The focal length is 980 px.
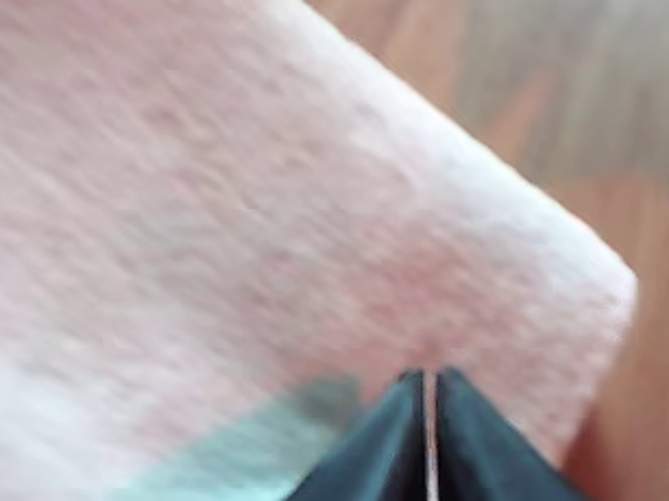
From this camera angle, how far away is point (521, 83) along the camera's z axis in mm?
218

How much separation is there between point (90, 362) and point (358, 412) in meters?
0.040

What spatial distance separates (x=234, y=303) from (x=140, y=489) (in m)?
0.030

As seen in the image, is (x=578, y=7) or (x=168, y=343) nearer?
(x=168, y=343)

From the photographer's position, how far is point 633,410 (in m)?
0.192

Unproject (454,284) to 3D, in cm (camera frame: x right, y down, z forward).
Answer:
(2.0, 0.6, 16.3)

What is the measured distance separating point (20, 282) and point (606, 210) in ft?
0.414

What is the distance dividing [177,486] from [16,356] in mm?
28

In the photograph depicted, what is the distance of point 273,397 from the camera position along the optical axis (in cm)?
14.9

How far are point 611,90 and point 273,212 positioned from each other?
0.109 m

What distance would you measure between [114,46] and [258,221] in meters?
0.037

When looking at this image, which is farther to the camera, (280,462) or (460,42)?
(460,42)

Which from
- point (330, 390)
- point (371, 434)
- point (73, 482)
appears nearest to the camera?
point (371, 434)

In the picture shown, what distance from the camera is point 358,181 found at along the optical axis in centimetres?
16.5

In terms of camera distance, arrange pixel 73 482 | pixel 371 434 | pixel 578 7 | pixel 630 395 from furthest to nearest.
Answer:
pixel 578 7 > pixel 630 395 > pixel 73 482 > pixel 371 434

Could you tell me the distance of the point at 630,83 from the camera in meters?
0.235

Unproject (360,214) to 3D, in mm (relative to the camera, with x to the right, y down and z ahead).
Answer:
(4, -6, 163)

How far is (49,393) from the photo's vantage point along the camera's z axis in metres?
0.136

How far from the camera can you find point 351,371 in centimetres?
15.4

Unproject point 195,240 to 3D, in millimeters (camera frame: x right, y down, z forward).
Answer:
(-21, -2, 153)

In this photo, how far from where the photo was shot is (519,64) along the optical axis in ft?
0.723

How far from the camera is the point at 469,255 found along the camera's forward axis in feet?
0.541
